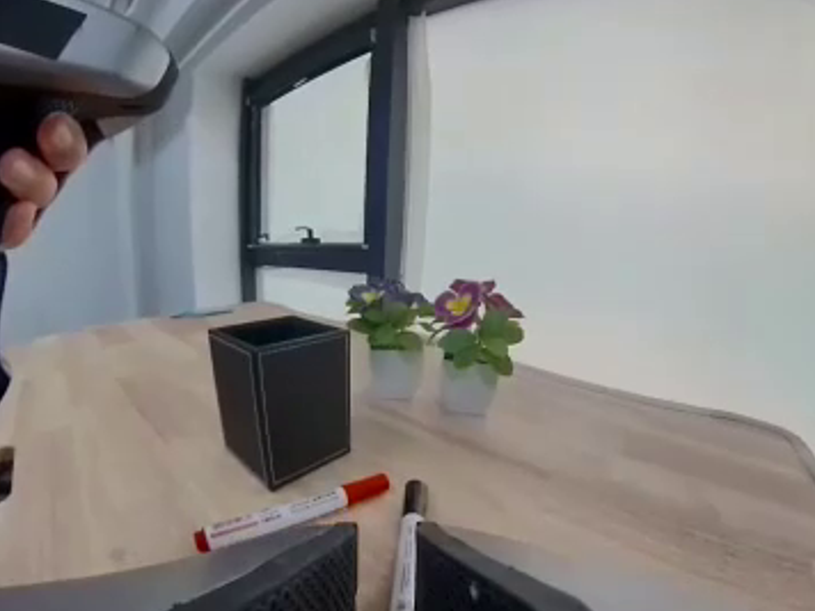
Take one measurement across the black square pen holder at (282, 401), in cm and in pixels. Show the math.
Real size ≈ 14.8 cm
Edges: (274, 316), (301, 477)
Size in pixels = √((301 - 274)² + (477 - 316)²) = 163 px
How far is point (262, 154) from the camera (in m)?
1.497
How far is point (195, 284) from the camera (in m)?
1.526
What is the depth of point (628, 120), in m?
0.608
